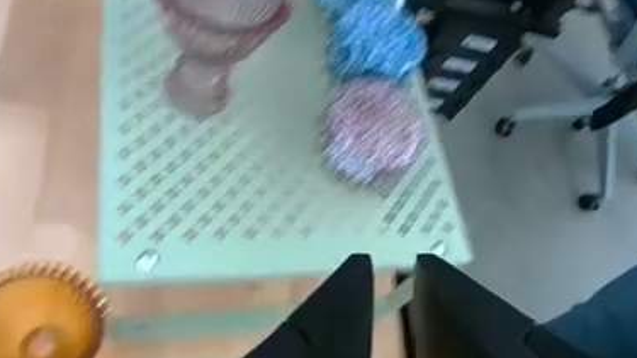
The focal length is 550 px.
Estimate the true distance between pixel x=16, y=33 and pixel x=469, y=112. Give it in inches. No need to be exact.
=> Approximately 60 inches.
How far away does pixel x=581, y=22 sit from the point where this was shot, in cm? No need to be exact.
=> 223 centimeters or so.
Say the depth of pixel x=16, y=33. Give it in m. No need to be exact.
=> Roughly 0.47 meters.
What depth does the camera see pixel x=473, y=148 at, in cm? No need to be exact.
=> Around 173 centimeters.
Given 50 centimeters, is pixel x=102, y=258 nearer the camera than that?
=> yes
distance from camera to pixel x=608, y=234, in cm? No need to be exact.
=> Its depth is about 175 centimeters.
